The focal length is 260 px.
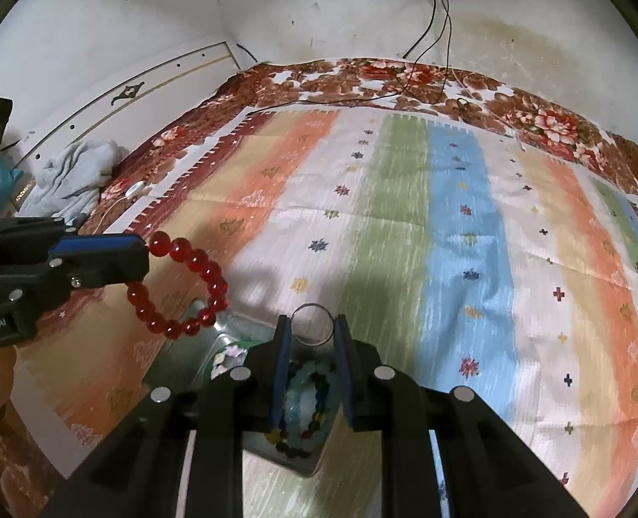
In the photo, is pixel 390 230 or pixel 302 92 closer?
pixel 390 230

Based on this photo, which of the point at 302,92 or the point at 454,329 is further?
the point at 302,92

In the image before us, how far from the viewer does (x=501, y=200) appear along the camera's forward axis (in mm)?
345

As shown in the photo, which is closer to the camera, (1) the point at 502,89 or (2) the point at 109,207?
(2) the point at 109,207

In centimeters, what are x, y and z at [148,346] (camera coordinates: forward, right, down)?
(23.4, -18.8, 9.6)

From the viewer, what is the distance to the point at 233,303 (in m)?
0.27

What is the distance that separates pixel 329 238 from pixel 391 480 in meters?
0.29

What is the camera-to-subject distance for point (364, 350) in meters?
0.10

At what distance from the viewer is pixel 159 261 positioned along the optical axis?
1.048 feet

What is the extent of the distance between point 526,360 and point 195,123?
91.8cm

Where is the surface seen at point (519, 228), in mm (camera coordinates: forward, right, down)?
(301, 295, -45)

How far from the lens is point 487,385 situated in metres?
0.18

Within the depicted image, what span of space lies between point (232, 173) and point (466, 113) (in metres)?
0.66

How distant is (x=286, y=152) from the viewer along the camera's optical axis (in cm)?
47.7

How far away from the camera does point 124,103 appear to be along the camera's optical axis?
1.903ft

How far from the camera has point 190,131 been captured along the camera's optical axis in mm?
630

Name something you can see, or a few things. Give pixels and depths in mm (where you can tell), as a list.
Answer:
- thin silver metal ring (312,323)
- open metal tin (313,462): 163 mm
- red glass-bead bracelet (184,283)
- floral blanket (527,108)
- striped woven cloth (398,198): 366 mm

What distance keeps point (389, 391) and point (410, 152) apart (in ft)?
1.56
